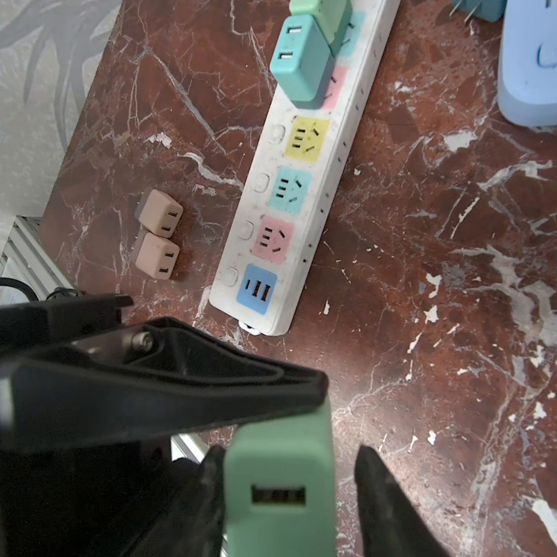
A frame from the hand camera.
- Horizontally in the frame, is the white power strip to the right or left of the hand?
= right
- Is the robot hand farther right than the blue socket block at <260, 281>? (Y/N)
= Y
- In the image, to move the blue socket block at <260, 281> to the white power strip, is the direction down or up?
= up
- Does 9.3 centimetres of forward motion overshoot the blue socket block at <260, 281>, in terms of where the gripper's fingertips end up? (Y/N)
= N
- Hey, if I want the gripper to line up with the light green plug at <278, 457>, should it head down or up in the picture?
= up
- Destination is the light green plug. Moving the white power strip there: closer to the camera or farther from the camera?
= closer
